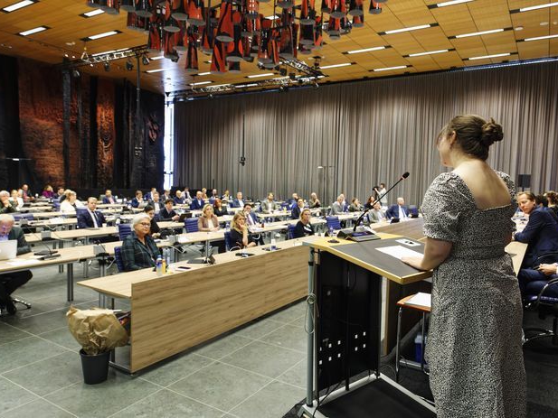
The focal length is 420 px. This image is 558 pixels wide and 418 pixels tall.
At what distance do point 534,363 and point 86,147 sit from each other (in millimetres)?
18033

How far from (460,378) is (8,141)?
17876 mm

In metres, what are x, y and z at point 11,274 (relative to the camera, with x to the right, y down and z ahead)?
(-3.12, 0.76, 4.92)

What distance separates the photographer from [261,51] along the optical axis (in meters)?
6.36

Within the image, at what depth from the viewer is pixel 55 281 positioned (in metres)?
6.49

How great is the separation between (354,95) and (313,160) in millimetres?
3305

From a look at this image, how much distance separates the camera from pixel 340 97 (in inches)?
698

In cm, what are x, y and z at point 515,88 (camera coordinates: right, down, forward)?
(807, -411, 1399)

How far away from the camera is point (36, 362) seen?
367 centimetres

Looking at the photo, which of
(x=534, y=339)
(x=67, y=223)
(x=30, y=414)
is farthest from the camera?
(x=67, y=223)

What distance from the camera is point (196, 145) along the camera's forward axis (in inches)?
878

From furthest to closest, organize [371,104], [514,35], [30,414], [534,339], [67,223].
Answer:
[371,104] → [514,35] → [67,223] → [534,339] → [30,414]

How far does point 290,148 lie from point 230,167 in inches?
144

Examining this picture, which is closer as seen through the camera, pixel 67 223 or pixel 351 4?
pixel 351 4

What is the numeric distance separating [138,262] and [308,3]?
382 cm

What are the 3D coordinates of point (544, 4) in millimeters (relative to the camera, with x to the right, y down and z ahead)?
(5624, -4342, 8641)

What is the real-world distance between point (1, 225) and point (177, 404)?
10.8ft

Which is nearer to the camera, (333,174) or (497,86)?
(497,86)

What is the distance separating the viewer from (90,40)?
12.8m

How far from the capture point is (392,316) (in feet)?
12.5

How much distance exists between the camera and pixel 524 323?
15.3 ft

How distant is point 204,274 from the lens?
3.95 metres

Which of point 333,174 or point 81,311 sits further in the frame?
point 333,174
